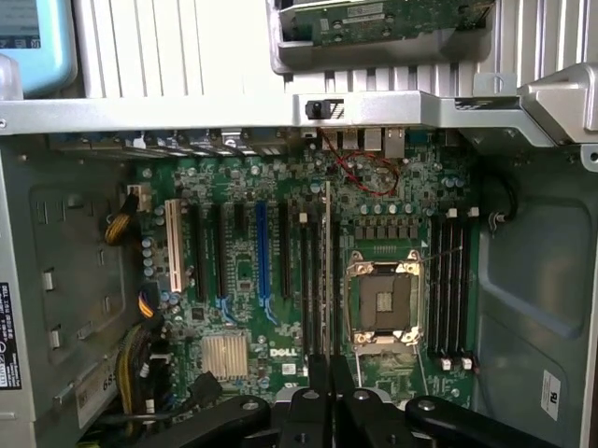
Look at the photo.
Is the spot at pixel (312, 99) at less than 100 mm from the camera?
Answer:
no
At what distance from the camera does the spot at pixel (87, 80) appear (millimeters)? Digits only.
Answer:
345
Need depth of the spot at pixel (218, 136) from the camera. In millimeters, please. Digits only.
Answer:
232
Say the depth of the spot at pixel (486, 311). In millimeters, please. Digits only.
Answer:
345
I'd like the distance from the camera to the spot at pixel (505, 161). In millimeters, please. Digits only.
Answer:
303
